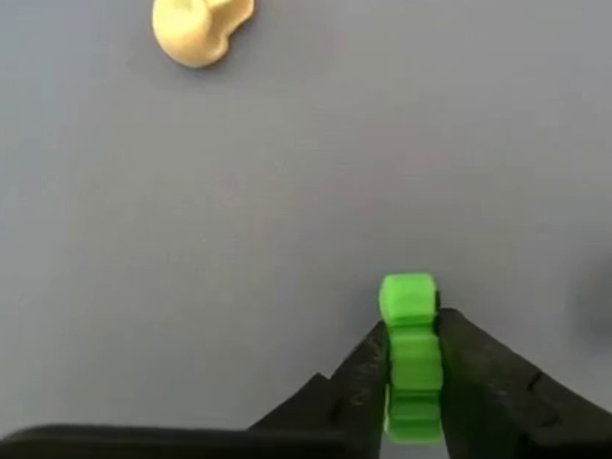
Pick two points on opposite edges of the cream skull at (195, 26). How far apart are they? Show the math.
True size ≈ 1.8 cm
Edges: (152, 26), (242, 26)
Size in the image = 242 − 152 = 90 px
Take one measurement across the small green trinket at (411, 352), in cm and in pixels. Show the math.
True size ≈ 3.3 cm
Edges: (407, 274), (417, 443)
Size in the image = √((417 − 407)² + (443 − 274)²) = 169 px
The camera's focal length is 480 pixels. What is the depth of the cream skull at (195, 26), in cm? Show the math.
Distance from the camera = focal length × true size / size in the image = 480 × 1.8 / 90 = 9.6 cm
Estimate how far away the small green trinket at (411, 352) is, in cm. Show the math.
Distance from the camera = focal length × true size / size in the image = 480 × 3.3 / 169 = 9.4 cm
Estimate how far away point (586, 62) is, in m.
0.10
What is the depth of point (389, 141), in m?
0.10
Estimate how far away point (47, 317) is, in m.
0.10
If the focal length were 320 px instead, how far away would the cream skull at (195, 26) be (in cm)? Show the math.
Distance from the camera = focal length × true size / size in the image = 320 × 1.8 / 90 = 6.4 cm
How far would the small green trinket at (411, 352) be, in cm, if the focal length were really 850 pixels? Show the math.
Distance from the camera = focal length × true size / size in the image = 850 × 3.3 / 169 = 16.6 cm
